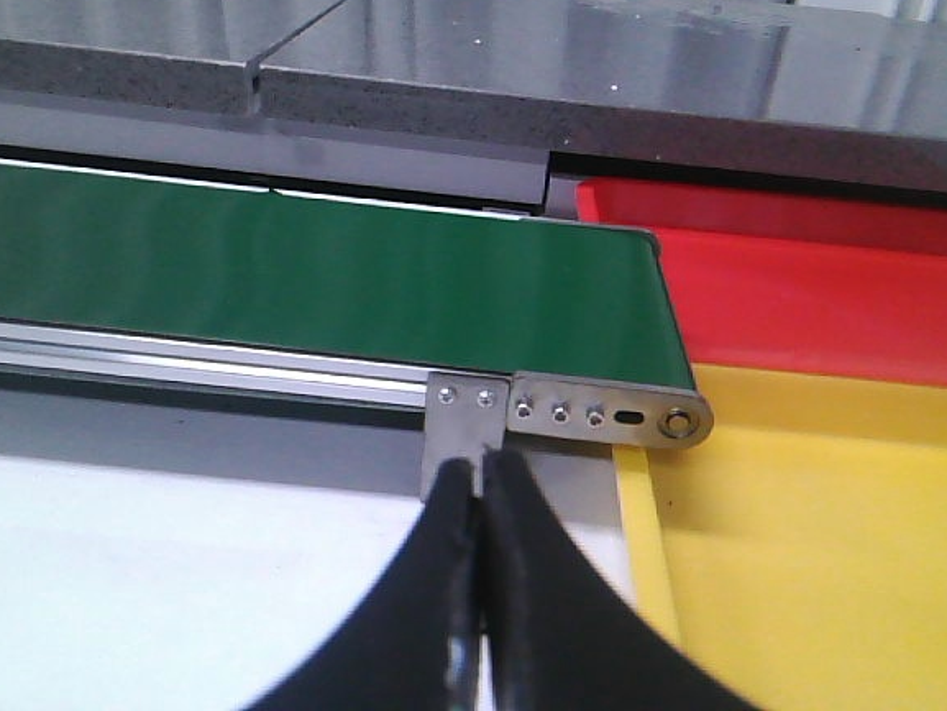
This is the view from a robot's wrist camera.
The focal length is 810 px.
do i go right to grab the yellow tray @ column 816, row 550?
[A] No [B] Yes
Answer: B
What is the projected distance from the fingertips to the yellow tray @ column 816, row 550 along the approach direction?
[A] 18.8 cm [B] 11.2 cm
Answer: A
